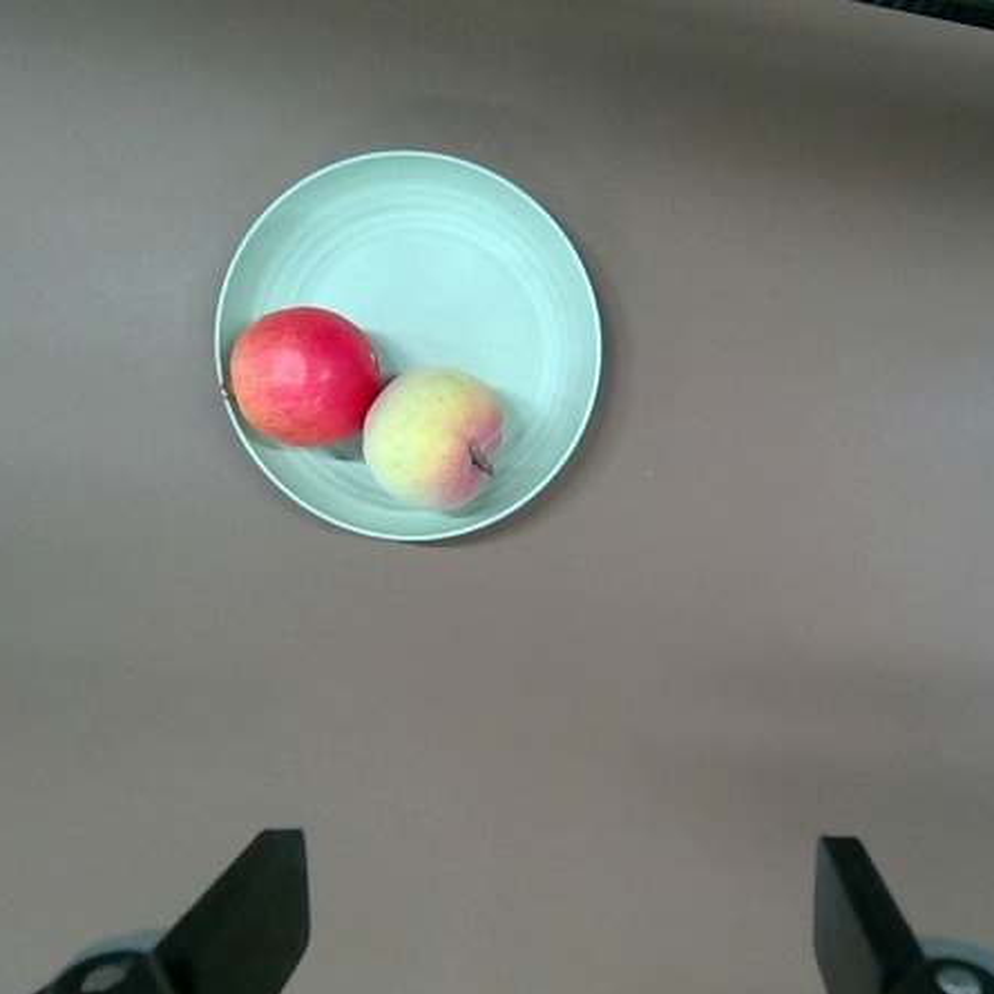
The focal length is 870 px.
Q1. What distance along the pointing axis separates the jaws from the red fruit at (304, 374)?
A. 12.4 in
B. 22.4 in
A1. A. 12.4 in

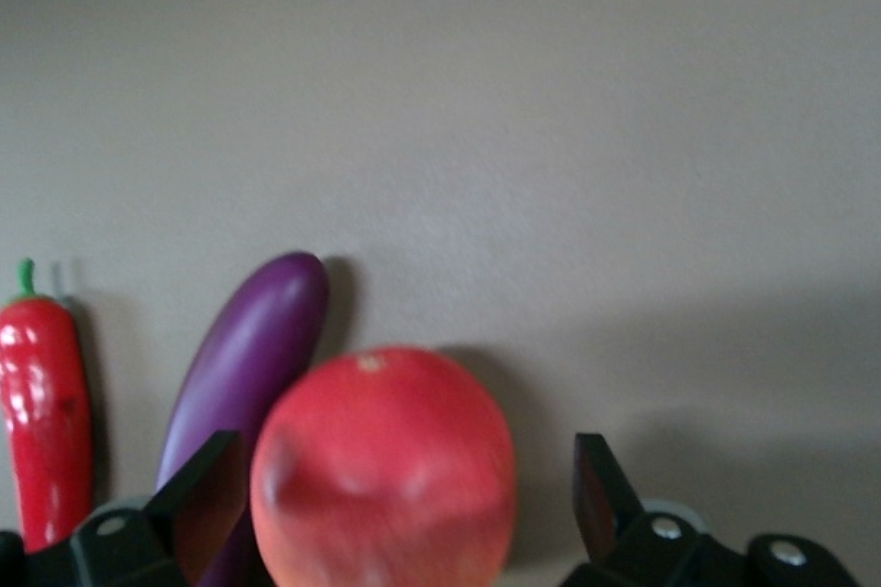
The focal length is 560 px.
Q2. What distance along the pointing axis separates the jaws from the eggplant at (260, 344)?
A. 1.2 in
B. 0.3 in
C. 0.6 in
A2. A. 1.2 in

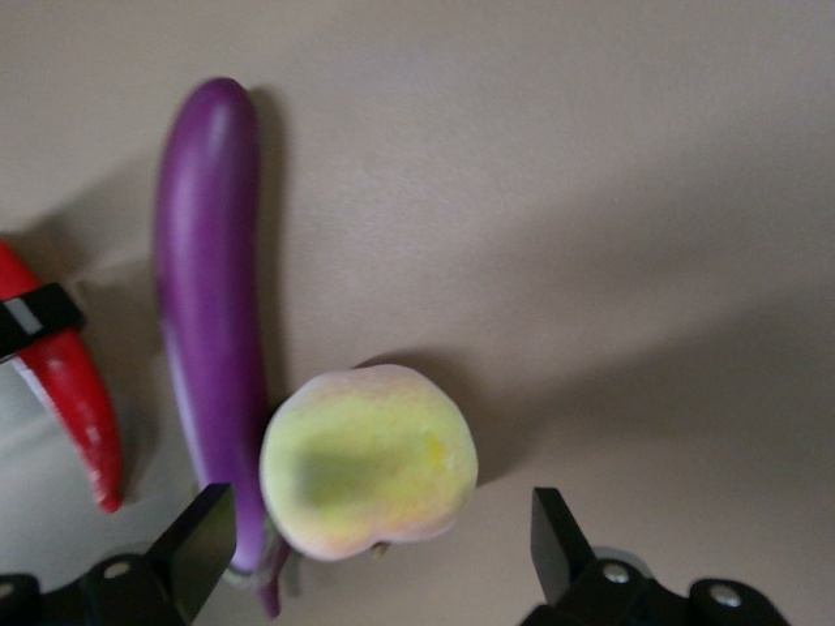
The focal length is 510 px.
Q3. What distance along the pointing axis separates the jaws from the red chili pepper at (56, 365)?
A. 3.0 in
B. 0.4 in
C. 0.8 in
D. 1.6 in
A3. A. 3.0 in

